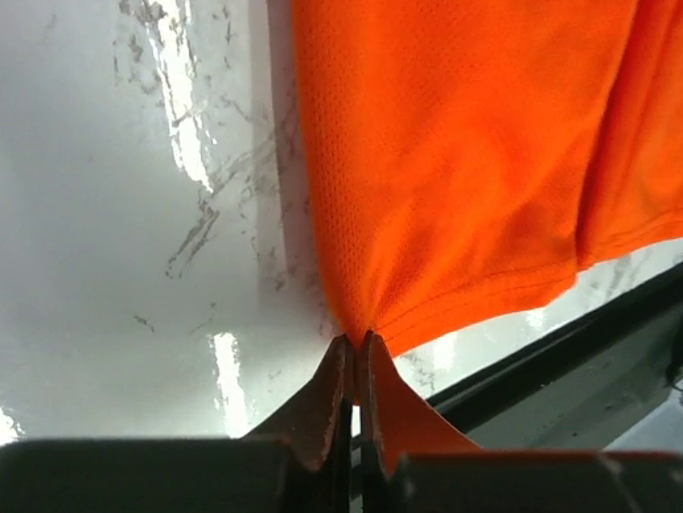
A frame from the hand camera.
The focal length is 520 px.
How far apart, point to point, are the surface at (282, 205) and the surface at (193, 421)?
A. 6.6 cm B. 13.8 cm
A
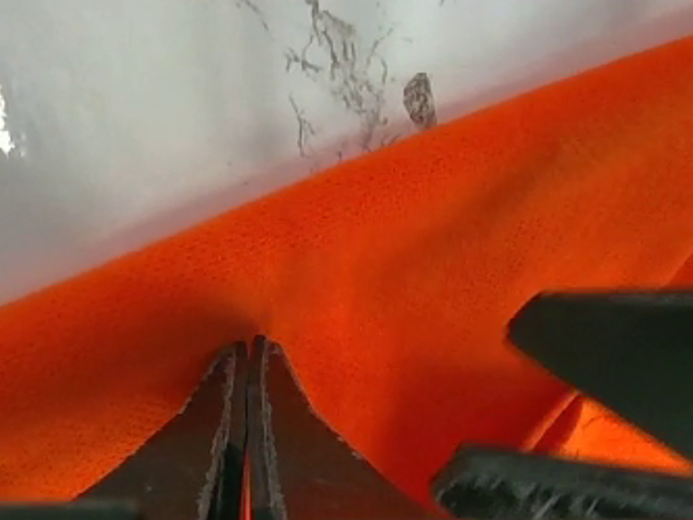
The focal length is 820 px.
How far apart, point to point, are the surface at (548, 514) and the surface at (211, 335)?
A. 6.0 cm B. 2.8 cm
A
